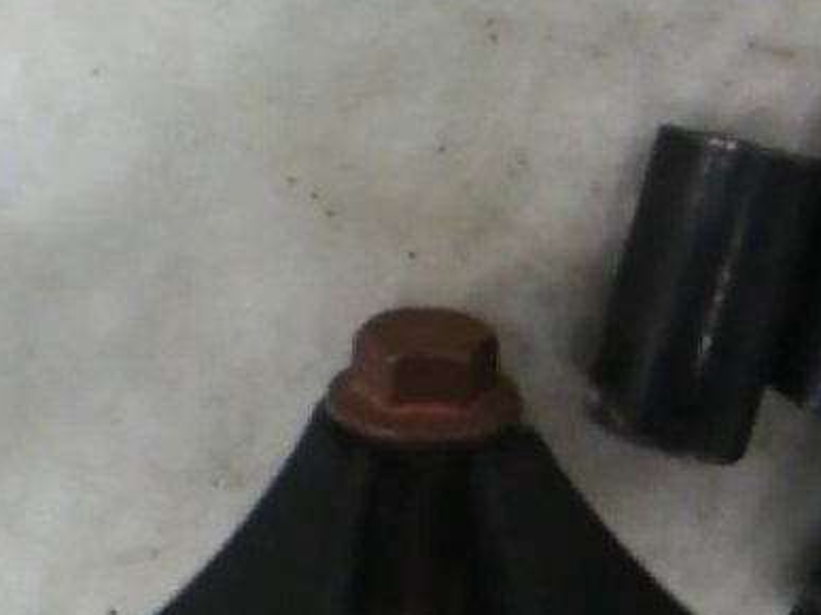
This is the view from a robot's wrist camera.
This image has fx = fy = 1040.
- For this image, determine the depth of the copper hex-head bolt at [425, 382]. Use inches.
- Looks like 4.2 inches.
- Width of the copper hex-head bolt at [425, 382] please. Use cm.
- I'd put it at 1.8 centimeters.
